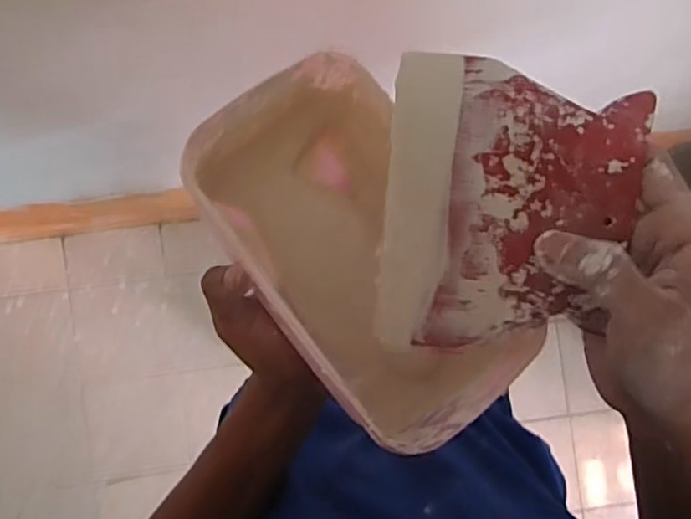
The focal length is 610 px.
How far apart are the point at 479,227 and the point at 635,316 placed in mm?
71

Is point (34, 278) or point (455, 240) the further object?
point (34, 278)

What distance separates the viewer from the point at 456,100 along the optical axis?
24.8cm

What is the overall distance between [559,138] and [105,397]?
6.147ft

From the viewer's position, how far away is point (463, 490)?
0.360 meters

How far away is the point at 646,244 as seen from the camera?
260 millimetres

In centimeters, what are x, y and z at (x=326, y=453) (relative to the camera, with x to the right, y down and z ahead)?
(-1.3, 13.4, 41.9)

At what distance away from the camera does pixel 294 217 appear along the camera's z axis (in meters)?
0.339

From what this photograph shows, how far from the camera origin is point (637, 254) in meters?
0.265

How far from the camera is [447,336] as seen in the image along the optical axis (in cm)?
27.7

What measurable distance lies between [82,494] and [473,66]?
2.010 meters

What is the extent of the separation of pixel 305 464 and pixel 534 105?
28.3 cm

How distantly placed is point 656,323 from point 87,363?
1.850 metres

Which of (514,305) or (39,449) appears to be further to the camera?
(39,449)

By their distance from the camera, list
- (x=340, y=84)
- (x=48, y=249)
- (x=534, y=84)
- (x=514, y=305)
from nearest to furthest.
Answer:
(x=534, y=84), (x=514, y=305), (x=340, y=84), (x=48, y=249)

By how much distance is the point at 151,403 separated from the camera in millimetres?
1938

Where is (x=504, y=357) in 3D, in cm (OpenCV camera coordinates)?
(8.2, 5.0, 31.0)

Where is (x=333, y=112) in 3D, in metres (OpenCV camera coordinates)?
(-0.007, -0.084, 0.347)

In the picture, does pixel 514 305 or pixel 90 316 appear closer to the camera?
pixel 514 305

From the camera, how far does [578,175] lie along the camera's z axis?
10.19 inches

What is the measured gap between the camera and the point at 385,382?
34.0cm

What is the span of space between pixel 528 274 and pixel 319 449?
0.727 feet

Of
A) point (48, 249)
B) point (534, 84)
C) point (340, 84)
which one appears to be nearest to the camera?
point (534, 84)
